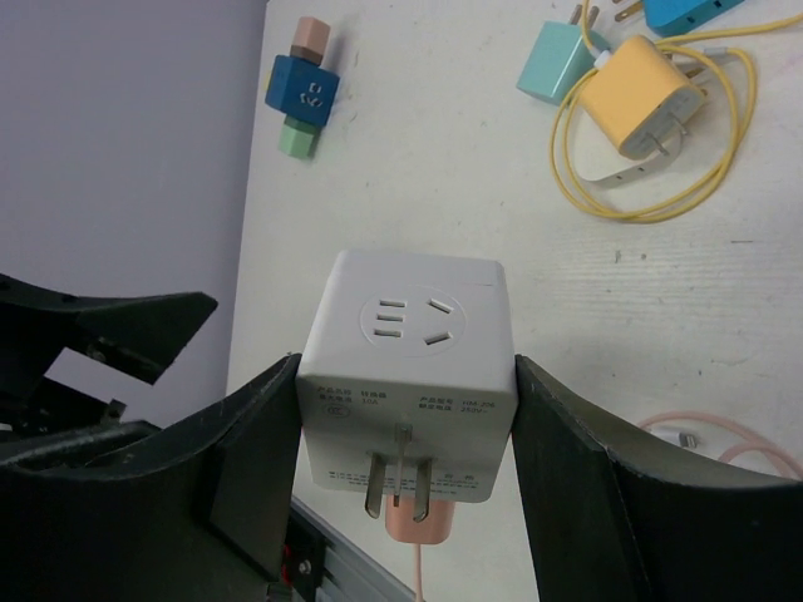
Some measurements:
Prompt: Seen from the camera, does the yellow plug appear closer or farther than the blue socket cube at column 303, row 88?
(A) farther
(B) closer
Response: (B)

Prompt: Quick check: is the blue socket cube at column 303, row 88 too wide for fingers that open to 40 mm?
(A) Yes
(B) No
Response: (A)

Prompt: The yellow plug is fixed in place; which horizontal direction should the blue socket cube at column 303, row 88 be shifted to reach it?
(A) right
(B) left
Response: (A)

